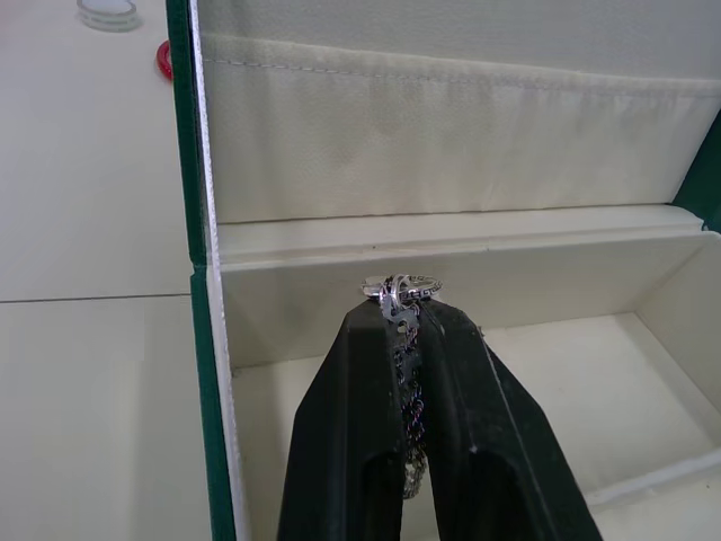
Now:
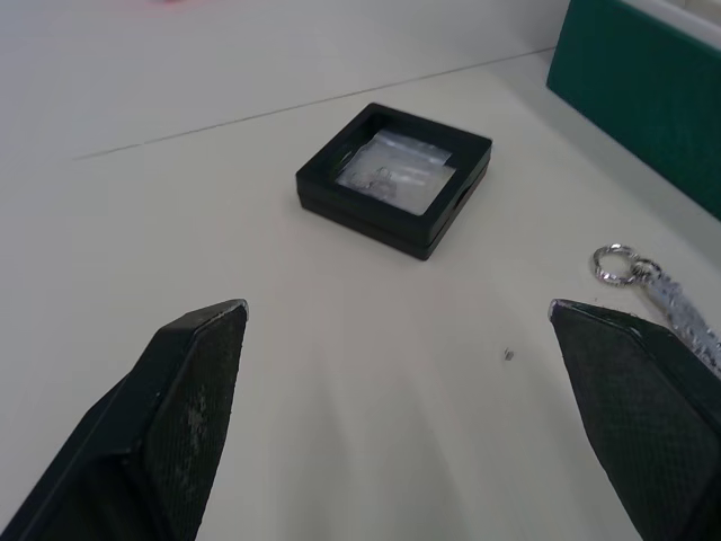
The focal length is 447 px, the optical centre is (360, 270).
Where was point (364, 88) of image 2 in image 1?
out of view
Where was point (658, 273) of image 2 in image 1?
out of view
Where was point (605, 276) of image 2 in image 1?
out of view
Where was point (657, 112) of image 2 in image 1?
out of view
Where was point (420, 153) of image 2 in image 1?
out of view
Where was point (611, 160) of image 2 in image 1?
out of view
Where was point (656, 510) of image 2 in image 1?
on the gripper
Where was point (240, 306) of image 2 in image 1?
on the gripper
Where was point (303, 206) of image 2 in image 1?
out of view
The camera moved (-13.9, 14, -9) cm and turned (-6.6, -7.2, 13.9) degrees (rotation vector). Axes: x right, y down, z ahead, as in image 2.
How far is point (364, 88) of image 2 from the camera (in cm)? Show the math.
Match in image 1: out of view, so can't triangulate
Estimated depth: about 27.6 cm
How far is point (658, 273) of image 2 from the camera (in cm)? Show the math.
Match in image 1: out of view, so can't triangulate
Estimated depth: about 17.9 cm
